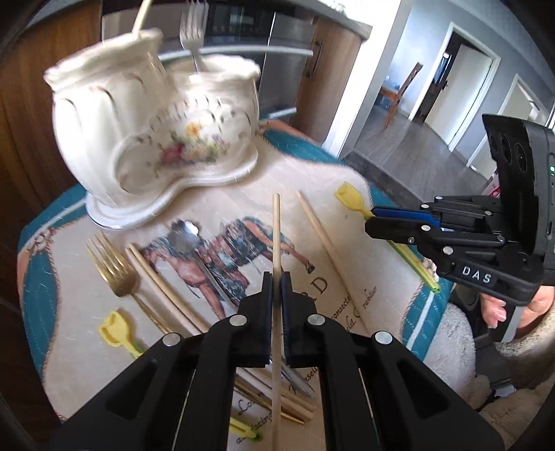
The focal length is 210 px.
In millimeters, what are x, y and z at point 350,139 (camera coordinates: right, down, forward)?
(457, -529, 1152)

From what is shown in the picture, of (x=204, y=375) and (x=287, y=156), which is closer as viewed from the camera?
(x=204, y=375)

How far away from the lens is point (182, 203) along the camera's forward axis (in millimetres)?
189

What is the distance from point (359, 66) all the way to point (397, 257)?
39.88 inches

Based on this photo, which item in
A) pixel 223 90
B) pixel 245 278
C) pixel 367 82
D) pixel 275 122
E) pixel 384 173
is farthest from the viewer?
pixel 384 173

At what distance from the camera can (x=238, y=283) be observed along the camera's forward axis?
158 mm

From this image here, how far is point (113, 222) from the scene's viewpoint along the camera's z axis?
13.9 centimetres

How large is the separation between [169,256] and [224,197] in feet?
0.262

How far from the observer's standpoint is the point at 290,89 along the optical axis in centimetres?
59.4

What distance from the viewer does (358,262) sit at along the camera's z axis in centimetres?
18.7

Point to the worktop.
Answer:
(341, 243)

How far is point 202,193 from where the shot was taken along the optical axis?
201 mm

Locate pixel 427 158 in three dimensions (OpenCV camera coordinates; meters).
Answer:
(1.620, -0.738, 1.753)

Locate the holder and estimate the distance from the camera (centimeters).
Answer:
(153, 139), 11.2 centimeters

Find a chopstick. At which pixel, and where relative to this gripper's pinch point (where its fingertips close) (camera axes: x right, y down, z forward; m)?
[276,243], offset (0.002, -0.024, 0.011)

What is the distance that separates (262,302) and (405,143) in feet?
7.752

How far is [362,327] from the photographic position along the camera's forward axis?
0.152 meters

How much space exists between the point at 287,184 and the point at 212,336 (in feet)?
0.617

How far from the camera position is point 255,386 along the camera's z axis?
11.4cm

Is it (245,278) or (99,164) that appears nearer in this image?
(99,164)
